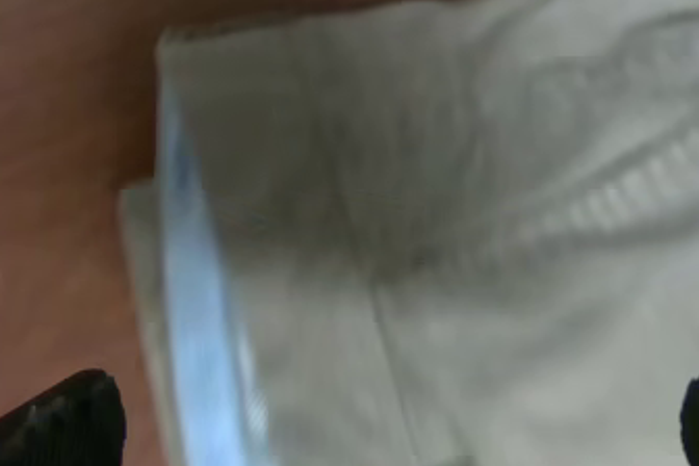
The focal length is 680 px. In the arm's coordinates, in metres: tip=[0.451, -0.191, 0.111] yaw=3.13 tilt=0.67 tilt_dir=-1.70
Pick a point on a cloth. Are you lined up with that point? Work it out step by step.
Cloth: pixel (616, 115)
Where the gripper would land if lowered straight down: (368, 356)
Gap right in the image: about 0.074 m
Gap up in the image: about 0.072 m
Image right, in the arm's axes = (cos(yaw), sin(yaw)) = (cos(3.13), sin(3.13)) = (-1.000, 0.012)
Image up, in the arm's axes = (-sin(yaw), cos(yaw)) = (-0.012, -1.000)
Move = gap right * image right + gap up * image up = 0.074 * (-1.000, 0.012) + 0.072 * (-0.012, -1.000) = (-0.075, -0.071) m
New position = tip + move = (0.451, -0.191) + (-0.075, -0.071) = (0.376, -0.262) m
Distance to move = sqrt((-0.075)^2 + (-0.071)^2) = 0.103 m
Lined up (within 0.02 m)? 0.103 >= 0.02, so no
